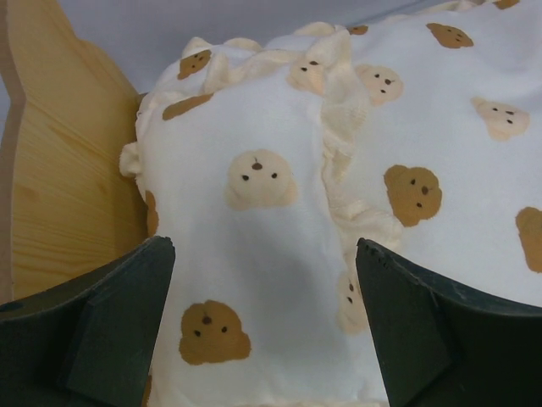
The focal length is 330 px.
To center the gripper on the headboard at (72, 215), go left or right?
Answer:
That's left.
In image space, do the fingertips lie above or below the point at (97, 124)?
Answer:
In the picture, the fingertips are below the point at (97, 124).
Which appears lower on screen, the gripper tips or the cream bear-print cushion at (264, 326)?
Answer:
The cream bear-print cushion at (264, 326) is lower in the 2D image.
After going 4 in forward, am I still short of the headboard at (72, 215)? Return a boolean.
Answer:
false
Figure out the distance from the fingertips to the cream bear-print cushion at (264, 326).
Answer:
Looks like 0.046 m.
